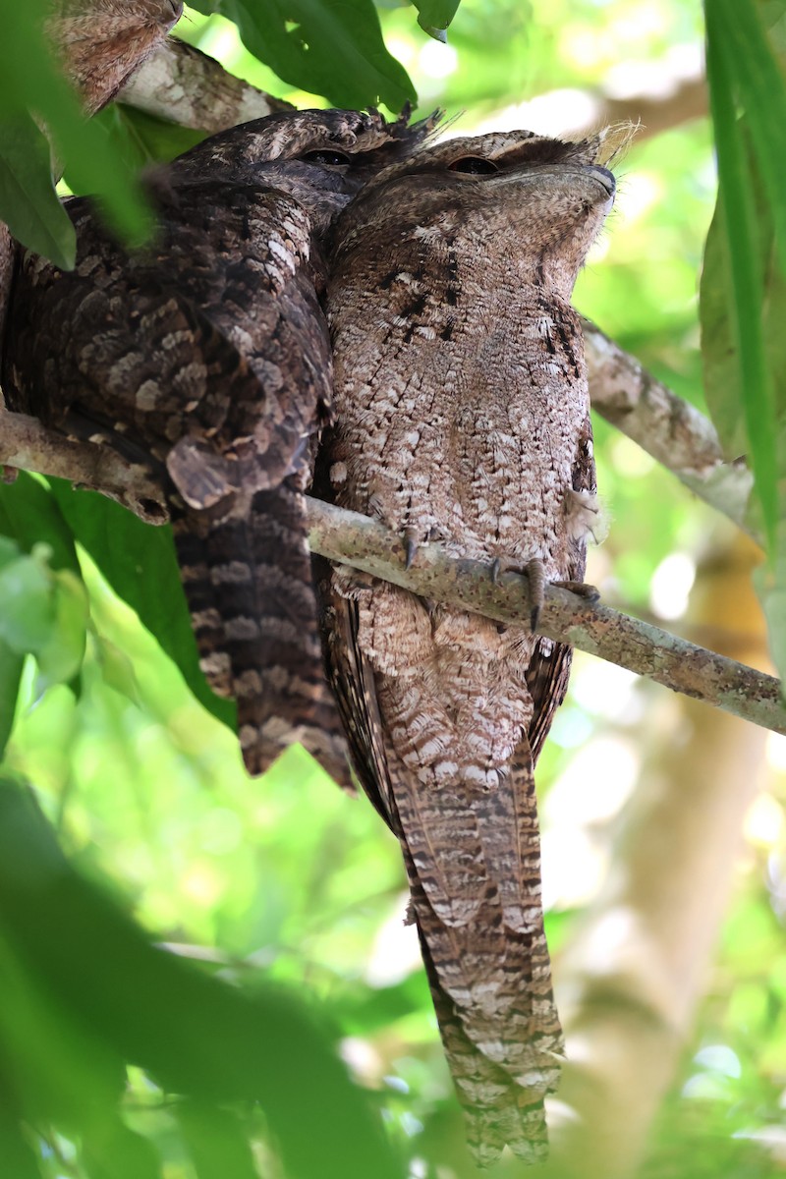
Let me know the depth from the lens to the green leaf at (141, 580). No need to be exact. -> Around 855 mm.
